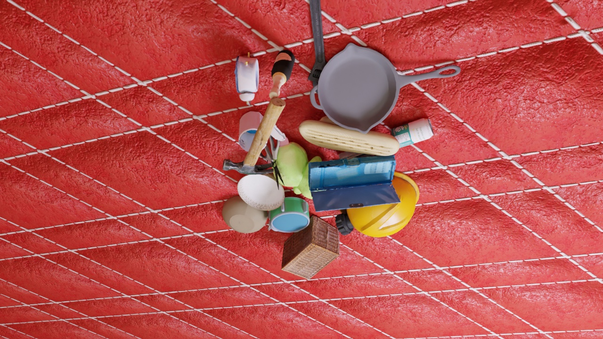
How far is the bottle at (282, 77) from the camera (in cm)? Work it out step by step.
Edge pixels: (288, 50), (272, 98)
Physical size across the view ≈ 11.7 cm
Apparent size = sqrt((288 - 272)^2 + (98 - 50)^2) = 51 px
Focal length ≈ 430 px
Distance = focal length * physical size / apparent size = 430 * 11.7 / 51 = 98.6 cm
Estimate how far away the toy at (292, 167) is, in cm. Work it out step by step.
Edge pixels: (290, 142), (297, 194)
Physical size across the view ≈ 14.8 cm
Apparent size = sqrt((297 - 290)^2 + (194 - 142)^2) = 52 px
Distance = focal length * physical size / apparent size = 430 * 14.8 / 52 = 122.4 cm
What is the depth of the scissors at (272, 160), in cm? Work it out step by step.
Edge pixels: (272, 135), (276, 182)
Physical size across the view ≈ 12.8 cm
Apparent size = sqrt((276 - 272)^2 + (182 - 135)^2) = 47 px
Distance = focal length * physical size / apparent size = 430 * 12.8 / 47 = 117.1 cm
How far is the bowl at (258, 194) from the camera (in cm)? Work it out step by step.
Edge pixels: (237, 192), (284, 192)
Physical size across the view ≈ 14.0 cm
Apparent size = 284 - 237 = 47 px
Distance = focal length * physical size / apparent size = 430 * 14.0 / 47 = 128.1 cm
